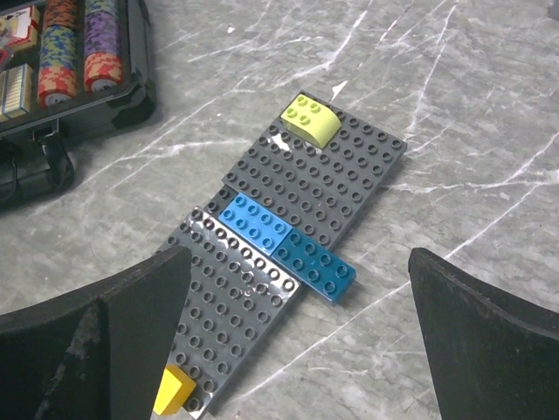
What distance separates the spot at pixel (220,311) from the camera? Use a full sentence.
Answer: Looking through the camera, the spot at pixel (220,311) is about 0.315 meters away.
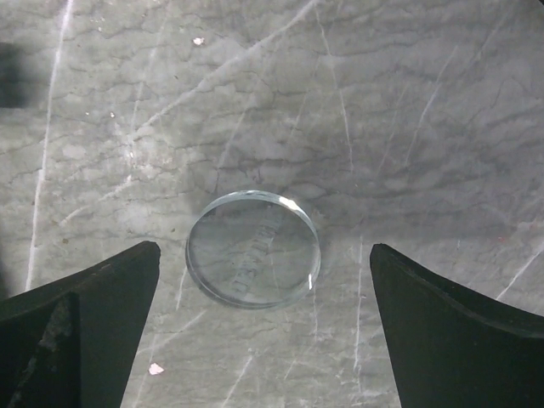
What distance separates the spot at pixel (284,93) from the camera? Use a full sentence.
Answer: Looking through the camera, the spot at pixel (284,93) is about 0.148 meters away.
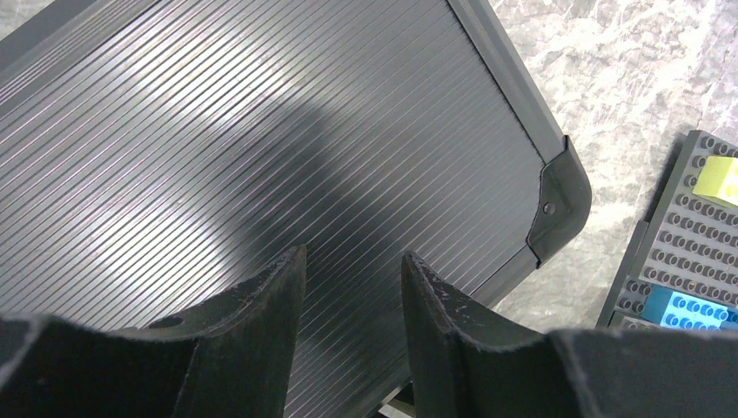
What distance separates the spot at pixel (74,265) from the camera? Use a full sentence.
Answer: Looking through the camera, the spot at pixel (74,265) is about 0.131 meters away.
